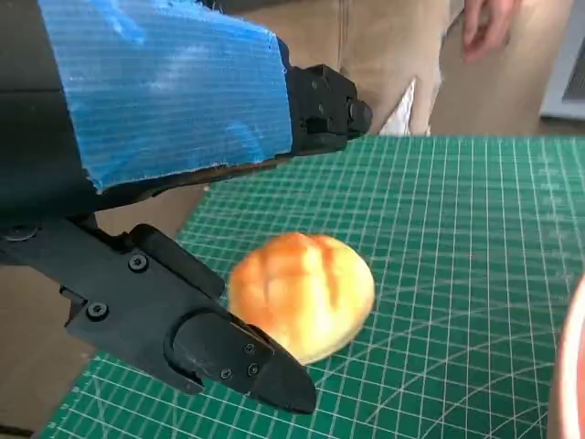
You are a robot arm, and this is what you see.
what is distance between the spot at x=402, y=326 and the spot at x=433, y=202
[1] 3.9 in
[2] 1.9 in
=> [1] 3.9 in
Please give distance of the spot at x=538, y=352 from the spot at x=409, y=275.
[1] 1.3 in
[2] 2.8 in
[3] 6.2 in
=> [2] 2.8 in
checking depth order, the spot at x=186, y=332 or the spot at x=31, y=121 nearer the camera?
[1] the spot at x=186, y=332
[2] the spot at x=31, y=121
=> [2] the spot at x=31, y=121
Going by depth from the camera, is the spot at x=557, y=226 the nearer one relative to the spot at x=433, y=202?
[1] No
[2] Yes
=> [2] Yes
Of the spot at x=409, y=275 and the spot at x=538, y=352, which has the smaller depth?
[1] the spot at x=409, y=275
[2] the spot at x=538, y=352
=> [2] the spot at x=538, y=352
Compute the depth of the spot at x=402, y=326 in camera coordinates.
[1] 4.0 in
[2] 7.7 in
=> [2] 7.7 in
